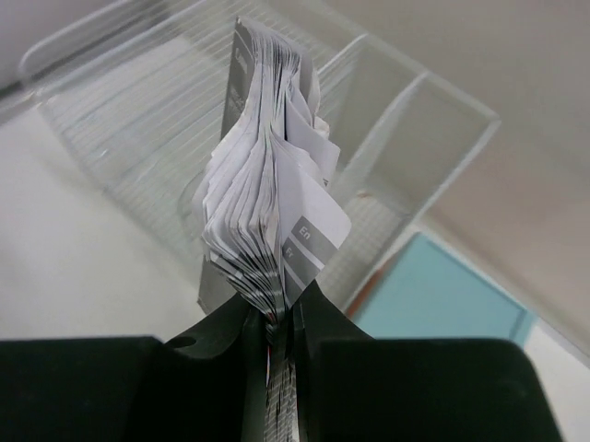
### quick check: the spot at x=572, y=56 or the spot at x=20, y=52 closer to cam?
spot at x=572, y=56

### closer to camera: the spot at x=508, y=314 or the spot at x=112, y=211?
spot at x=508, y=314

### What distance is the spot at x=553, y=171 from the camera at, in inches? No need to be exact.
16

### So how far away from us is the spot at x=545, y=157 in this picture, in inches? No need to be exact.
16

### Where along the depth axis is the spot at x=544, y=132, counting from the camera, in inches? No need to be exact.
15

